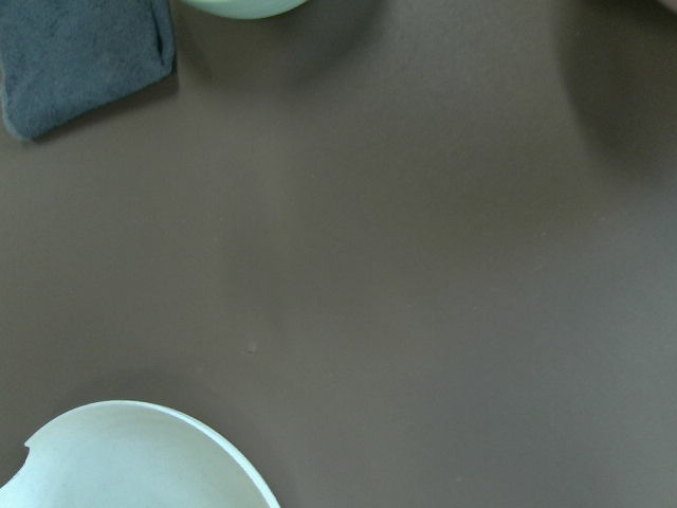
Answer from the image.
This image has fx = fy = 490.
1. More than 5.8 inches between the camera and the spot at pixel [566, 265]? (yes/no)
Yes.
2. Seen from the camera, which is farther off, the spot at pixel [554, 290] or the spot at pixel [315, 41]?
The spot at pixel [315, 41].
3. does the spot at pixel [208, 236] sit further than 20 inches away from the lens
(yes/no)
No.
4. The spot at pixel [560, 259] closer than 20 inches to the lens? (yes/no)
Yes.
5. How far back from the lens is the spot at pixel [274, 322]? Roughly is fine.
About 11 inches.
6. What's the camera depth reading for the spot at pixel [358, 362]? Roughly is fine.
About 10 inches.
